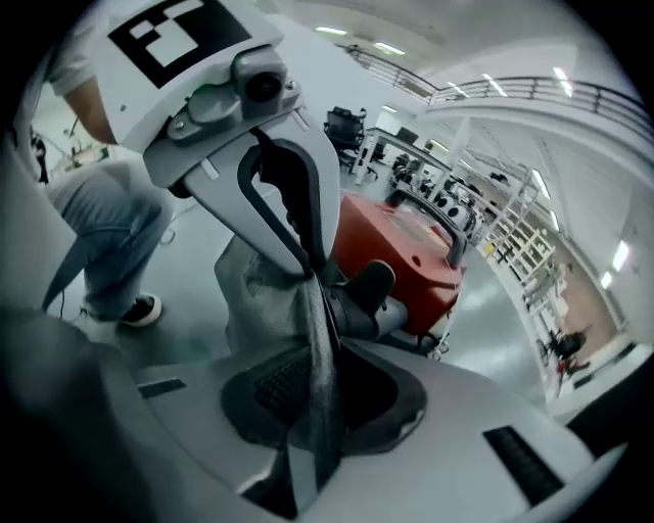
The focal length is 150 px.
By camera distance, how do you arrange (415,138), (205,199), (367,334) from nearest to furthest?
(205,199), (367,334), (415,138)

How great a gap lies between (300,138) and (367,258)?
12.2 cm

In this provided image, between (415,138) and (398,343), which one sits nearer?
(398,343)

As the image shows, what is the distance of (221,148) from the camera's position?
0.218ft

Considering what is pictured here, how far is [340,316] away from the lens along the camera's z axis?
0.409 ft

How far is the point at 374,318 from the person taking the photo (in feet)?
0.44

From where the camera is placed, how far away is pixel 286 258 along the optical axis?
100mm

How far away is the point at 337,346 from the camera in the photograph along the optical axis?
97 mm

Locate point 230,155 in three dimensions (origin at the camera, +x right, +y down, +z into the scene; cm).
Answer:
(-5.7, -6.2, 7.0)

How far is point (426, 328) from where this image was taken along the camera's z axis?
0.16 m

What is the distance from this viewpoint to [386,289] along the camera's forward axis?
0.11 metres

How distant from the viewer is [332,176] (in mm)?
102

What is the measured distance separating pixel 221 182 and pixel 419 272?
161 mm

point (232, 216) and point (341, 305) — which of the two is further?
point (341, 305)

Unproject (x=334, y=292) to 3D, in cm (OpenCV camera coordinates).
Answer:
(0.6, 2.8, 13.8)

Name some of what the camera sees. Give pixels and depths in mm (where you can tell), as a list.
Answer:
- grey dust bag [255,296]
- red vacuum cleaner [404,250]: 139 mm

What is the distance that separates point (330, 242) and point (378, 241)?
5.9cm

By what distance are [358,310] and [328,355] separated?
5.2 centimetres
